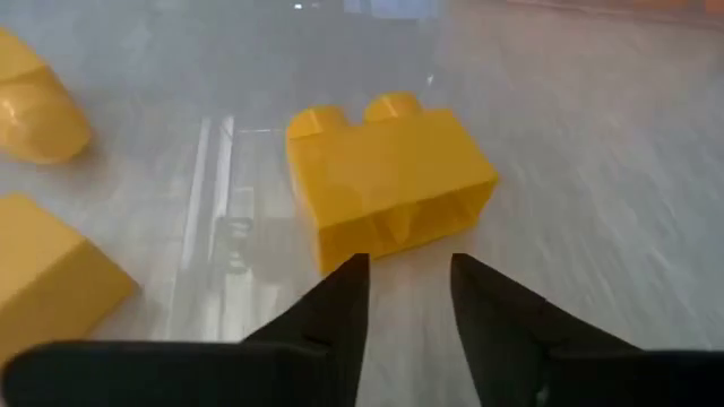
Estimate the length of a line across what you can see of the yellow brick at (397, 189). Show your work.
Actual size ≈ 5.9 cm
Opposite edges: (371, 101), (415, 246)
Size in pixels = √((415 - 371)² + (246 - 101)²) = 152 px
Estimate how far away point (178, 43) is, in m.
0.205
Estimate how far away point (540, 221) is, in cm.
15.2
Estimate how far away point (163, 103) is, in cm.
17.7
